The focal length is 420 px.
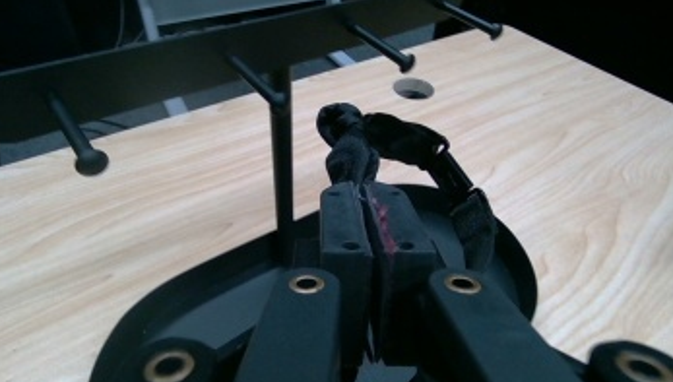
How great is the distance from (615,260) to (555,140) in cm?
15.5

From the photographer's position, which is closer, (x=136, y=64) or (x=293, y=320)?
(x=293, y=320)

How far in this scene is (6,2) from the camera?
129.1cm

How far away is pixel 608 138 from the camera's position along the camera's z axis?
0.461 metres

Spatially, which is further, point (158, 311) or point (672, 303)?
point (672, 303)

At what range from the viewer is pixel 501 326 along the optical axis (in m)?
0.062

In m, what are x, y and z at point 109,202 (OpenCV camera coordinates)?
(-0.198, 0.010, 0.357)

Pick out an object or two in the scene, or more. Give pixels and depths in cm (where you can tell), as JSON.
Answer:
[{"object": "strap", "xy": [412, 146]}, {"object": "thin post", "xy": [282, 156], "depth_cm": 23.6}]

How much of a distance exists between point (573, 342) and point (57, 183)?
436 millimetres

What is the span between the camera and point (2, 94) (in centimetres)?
12.7

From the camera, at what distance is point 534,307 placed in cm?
27.6

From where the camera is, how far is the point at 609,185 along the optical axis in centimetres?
40.7

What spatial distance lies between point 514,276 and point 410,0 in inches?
8.32

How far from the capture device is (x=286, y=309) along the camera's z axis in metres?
0.065

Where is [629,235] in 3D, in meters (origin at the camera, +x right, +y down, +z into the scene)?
(0.246, 0.038, 0.362)

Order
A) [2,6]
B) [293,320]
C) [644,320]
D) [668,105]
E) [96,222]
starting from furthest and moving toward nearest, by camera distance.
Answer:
[2,6] > [668,105] > [96,222] > [644,320] > [293,320]

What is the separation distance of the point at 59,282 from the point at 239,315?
0.139m

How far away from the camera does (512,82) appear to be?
0.536 meters
